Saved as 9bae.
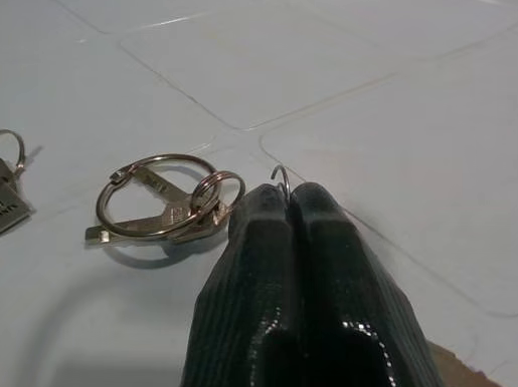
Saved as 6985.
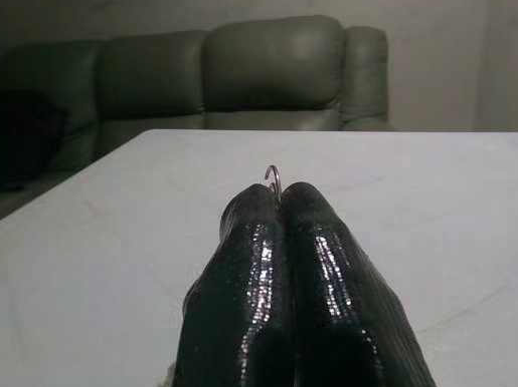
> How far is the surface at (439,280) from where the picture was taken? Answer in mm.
317
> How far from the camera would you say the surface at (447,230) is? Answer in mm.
385
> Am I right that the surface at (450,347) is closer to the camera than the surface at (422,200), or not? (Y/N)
Y.
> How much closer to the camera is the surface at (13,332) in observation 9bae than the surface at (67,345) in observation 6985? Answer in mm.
179
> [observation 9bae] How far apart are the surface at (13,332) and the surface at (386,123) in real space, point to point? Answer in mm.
140
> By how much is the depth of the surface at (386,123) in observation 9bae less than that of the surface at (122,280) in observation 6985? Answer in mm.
182
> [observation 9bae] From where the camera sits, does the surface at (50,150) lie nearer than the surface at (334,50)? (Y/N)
Y.
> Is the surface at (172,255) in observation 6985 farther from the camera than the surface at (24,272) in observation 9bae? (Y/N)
Y.
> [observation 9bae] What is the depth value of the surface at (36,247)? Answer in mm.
112
